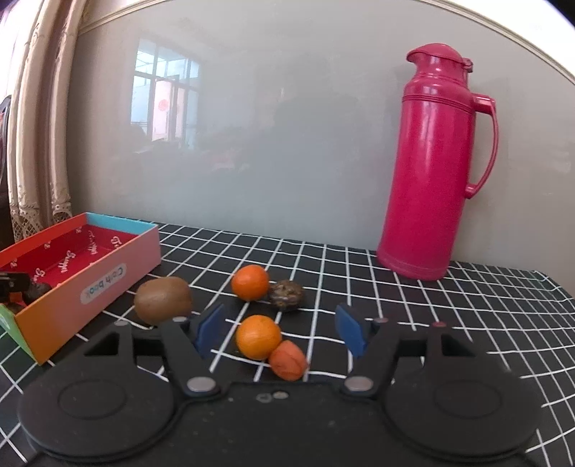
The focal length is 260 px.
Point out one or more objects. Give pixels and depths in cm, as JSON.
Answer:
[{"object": "desk", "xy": [395, 305], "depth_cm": 32.2}, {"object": "dark fruit", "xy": [286, 295], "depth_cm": 29.3}, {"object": "small orange-red fruit", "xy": [288, 360], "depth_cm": 19.7}]

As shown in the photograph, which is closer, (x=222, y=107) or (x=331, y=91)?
(x=331, y=91)

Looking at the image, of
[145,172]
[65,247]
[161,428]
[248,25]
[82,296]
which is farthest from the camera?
[145,172]

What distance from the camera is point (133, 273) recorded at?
0.300 metres

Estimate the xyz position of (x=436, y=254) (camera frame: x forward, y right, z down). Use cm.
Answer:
(37.7, 24.7, 1.6)

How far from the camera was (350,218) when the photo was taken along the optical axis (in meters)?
0.500

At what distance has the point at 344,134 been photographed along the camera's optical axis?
1.476ft

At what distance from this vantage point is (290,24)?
387 millimetres

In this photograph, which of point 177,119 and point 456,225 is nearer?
point 456,225

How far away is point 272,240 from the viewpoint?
0.488 meters

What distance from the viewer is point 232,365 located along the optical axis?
21.6cm

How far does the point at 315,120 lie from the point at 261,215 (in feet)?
0.697

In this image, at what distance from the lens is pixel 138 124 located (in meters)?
0.505

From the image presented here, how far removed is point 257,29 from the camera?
1.308 ft

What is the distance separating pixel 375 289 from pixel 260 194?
0.283 metres

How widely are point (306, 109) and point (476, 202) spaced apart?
1.276ft

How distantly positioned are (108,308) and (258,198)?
0.347 metres

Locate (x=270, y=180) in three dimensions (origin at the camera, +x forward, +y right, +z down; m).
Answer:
(0.503, -0.022, -0.121)
